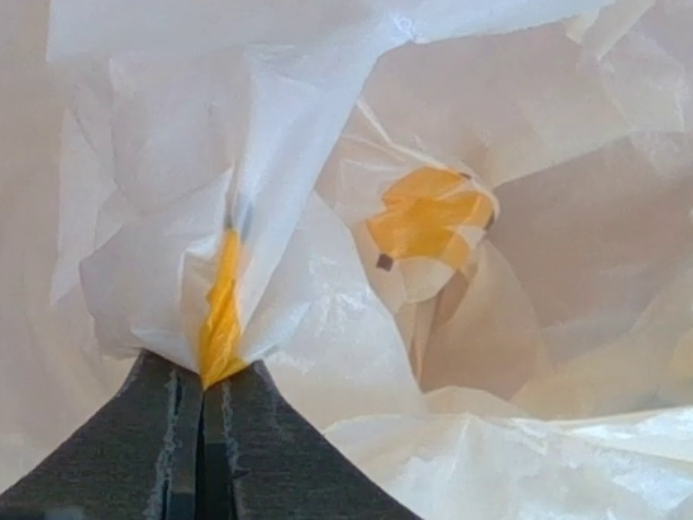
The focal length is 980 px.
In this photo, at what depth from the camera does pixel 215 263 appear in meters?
0.123

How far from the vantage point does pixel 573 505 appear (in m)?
0.235

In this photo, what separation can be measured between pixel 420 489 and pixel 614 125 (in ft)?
0.522

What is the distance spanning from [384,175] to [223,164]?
19.6 centimetres

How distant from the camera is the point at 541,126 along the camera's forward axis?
0.323 m

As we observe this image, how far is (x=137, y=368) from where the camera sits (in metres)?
0.113

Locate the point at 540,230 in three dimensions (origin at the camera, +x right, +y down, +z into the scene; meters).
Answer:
(0.064, -0.010, 0.344)

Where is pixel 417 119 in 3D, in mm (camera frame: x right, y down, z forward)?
(22, -46, 320)

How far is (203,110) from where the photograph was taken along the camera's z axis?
140 millimetres

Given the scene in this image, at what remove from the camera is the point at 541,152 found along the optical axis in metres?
0.329

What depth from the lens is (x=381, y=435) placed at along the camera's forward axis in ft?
0.681

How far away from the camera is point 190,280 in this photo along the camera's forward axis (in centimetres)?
12.2

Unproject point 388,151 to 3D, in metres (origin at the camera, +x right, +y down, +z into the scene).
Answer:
(0.013, -0.036, 0.324)

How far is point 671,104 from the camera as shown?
318 millimetres
